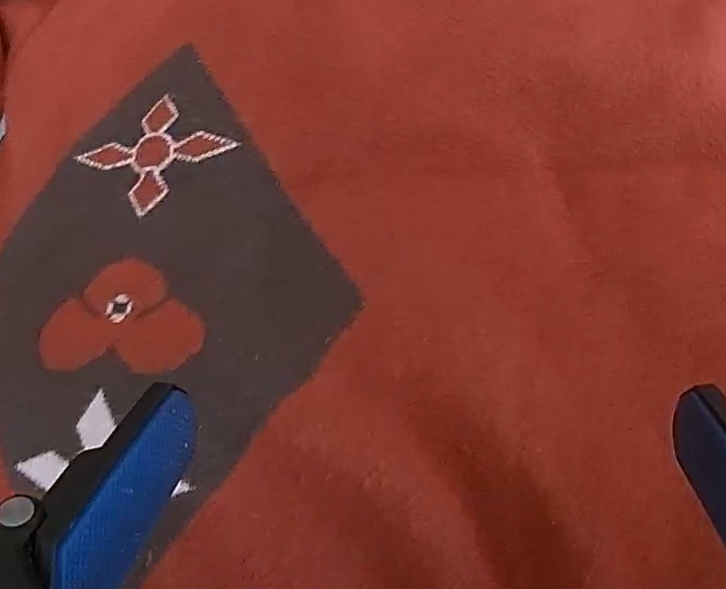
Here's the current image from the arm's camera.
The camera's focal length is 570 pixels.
What's the distance from my viewpoint to pixel column 477, row 303?
(1) 9.5 centimetres
(2) 19.2 centimetres
(3) 39.0 centimetres
(4) 79.1 centimetres
Answer: 2
Does pixel column 154, row 409 fall at a range of less than 20 centimetres from the camera?
(1) Yes
(2) No
Answer: 1
Estimate how far from the lens the rust-orange knitted sweater near column 493, row 175 is.
(1) 21.1 centimetres
(2) 46.4 centimetres
Answer: 1
At what distance from the camera does pixel column 608, row 160 appear?
(1) 20.8 centimetres
(2) 13.4 centimetres
Answer: 1
In three-dimensional space, how far apart are the rust-orange knitted sweater near column 493, row 175 and pixel column 477, row 303?
(1) 17.1 centimetres
(2) 9.5 centimetres
(3) 5.3 centimetres
(4) 30.7 centimetres
Answer: 3
what depth is pixel column 514, row 99 at
(1) 70.9 centimetres
(2) 22.3 centimetres
(3) 39.8 centimetres
Answer: 2
I want to know how far pixel column 95, row 343 is from the camera.
(1) 20.2 centimetres
(2) 55.6 centimetres
(3) 28.3 centimetres
(4) 39.7 centimetres
Answer: 1
